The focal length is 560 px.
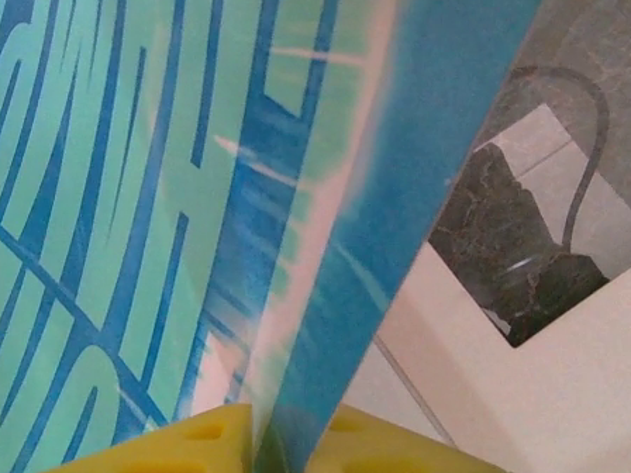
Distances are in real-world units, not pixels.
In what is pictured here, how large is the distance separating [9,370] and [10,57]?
0.340 feet

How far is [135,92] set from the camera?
0.160 metres

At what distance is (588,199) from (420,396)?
0.074 meters

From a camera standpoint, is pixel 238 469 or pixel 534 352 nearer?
pixel 238 469

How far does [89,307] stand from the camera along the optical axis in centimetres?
15.8

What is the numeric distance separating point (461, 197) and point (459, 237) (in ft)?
0.039

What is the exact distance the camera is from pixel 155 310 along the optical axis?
6.00 inches

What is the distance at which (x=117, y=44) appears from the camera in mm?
163

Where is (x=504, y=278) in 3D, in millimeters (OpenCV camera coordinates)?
(53, 12, 162)

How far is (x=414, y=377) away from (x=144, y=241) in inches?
3.37

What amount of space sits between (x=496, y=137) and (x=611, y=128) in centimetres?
3.2

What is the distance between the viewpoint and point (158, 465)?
0.070 m

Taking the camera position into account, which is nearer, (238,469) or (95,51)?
(238,469)

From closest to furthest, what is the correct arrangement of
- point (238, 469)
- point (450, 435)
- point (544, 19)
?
point (238, 469)
point (450, 435)
point (544, 19)

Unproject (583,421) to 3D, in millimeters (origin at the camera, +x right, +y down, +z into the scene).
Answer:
(70, 49, 152)

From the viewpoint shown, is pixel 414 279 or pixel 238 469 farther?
pixel 414 279

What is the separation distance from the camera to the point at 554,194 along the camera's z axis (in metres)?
0.166

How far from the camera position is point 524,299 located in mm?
161

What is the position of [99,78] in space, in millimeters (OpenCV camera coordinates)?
(-67, -49, 165)

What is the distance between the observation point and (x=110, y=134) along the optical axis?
0.531 ft

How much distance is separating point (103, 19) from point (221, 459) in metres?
0.146

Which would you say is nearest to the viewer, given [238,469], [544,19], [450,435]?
[238,469]

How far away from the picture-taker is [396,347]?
161 millimetres
